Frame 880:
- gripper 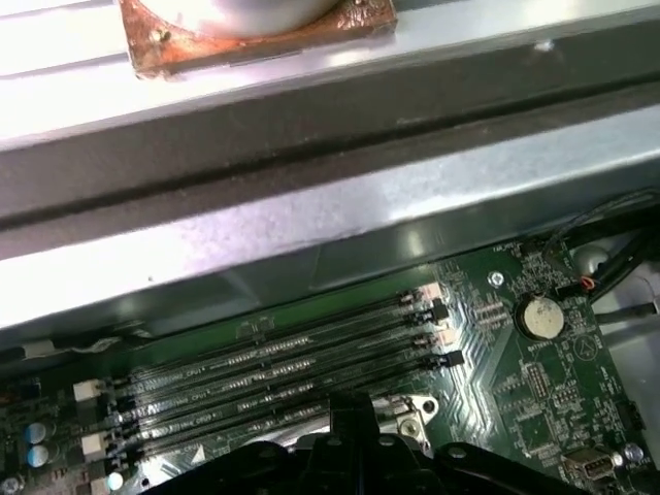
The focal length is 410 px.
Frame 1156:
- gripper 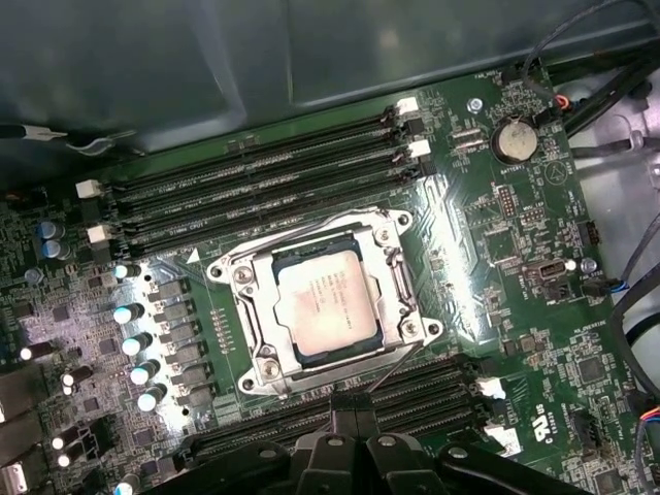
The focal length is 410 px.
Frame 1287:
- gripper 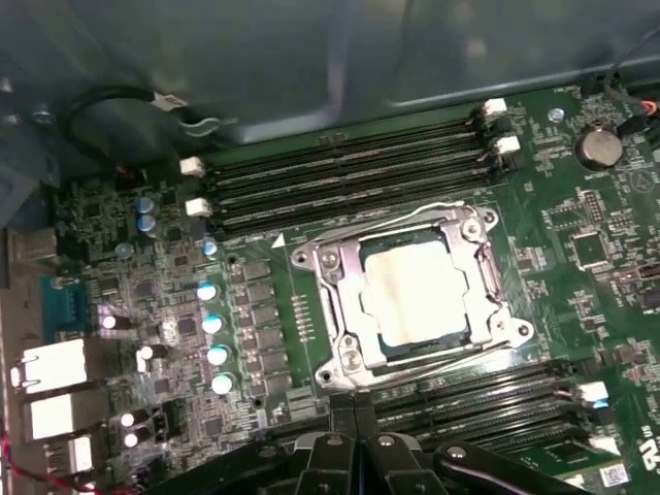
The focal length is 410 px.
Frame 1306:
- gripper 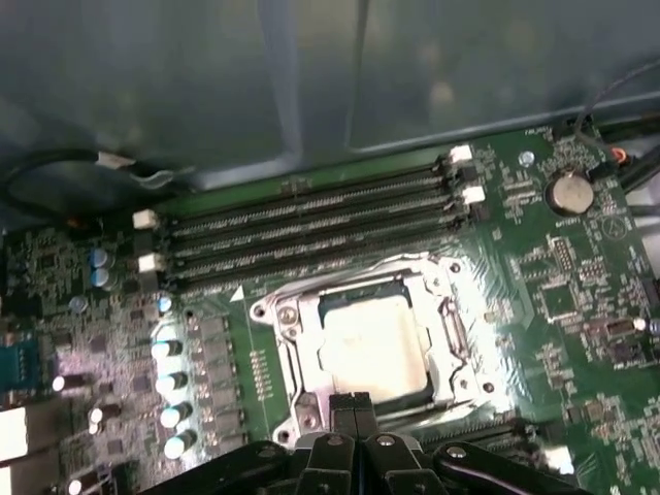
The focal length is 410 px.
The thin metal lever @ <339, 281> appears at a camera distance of 7.5 inches.
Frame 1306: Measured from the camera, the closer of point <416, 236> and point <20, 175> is point <20, 175>.
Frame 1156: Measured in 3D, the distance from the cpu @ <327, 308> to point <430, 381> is 2.5 inches.
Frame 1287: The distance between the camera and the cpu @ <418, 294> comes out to 7.3 inches.
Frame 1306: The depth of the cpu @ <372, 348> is 7.1 inches.
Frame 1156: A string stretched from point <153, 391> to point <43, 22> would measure 5.9 inches.
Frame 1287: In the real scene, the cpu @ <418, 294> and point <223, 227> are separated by 3.7 inches, point to point.
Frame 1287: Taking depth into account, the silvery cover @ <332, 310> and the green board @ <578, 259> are 4.8 inches apart.
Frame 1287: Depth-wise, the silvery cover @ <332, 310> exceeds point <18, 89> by 2.0 inches.
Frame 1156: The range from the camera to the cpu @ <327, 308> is 7.5 inches.
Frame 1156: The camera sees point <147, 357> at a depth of 7.6 inches.
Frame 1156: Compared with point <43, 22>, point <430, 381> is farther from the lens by 3.9 inches.
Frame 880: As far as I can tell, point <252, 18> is 8.8 inches from the camera.
